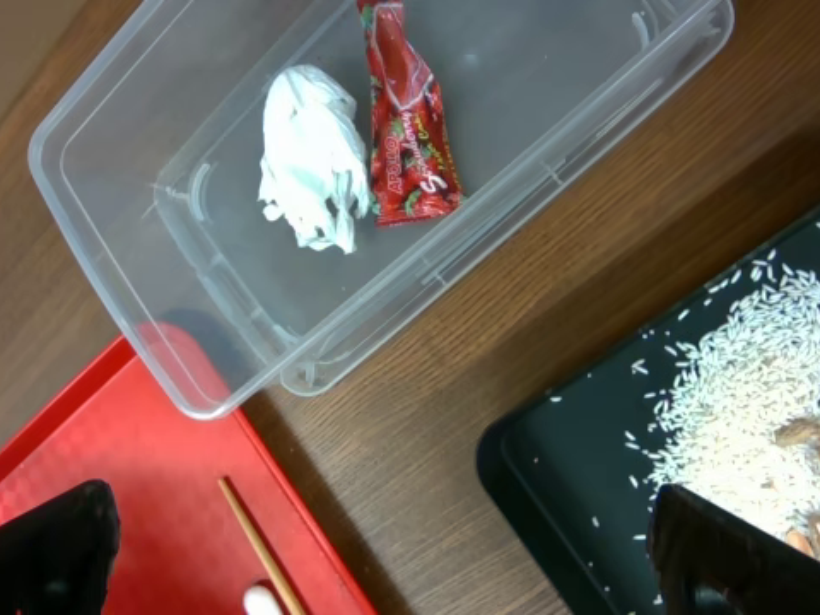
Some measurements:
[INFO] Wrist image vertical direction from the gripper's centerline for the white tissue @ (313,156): up
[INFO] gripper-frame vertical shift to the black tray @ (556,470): down by 13.9 centimetres
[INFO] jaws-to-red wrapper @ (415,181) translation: right by 1.7 centimetres, then up by 0.5 centimetres, then forward by 24.0 centimetres
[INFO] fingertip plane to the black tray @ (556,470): 16.9 centimetres
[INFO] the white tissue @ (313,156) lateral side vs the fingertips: left
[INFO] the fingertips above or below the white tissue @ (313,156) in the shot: below
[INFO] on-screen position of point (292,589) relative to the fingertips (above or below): below
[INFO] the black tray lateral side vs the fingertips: right
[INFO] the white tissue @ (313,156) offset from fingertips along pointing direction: 25.4 centimetres
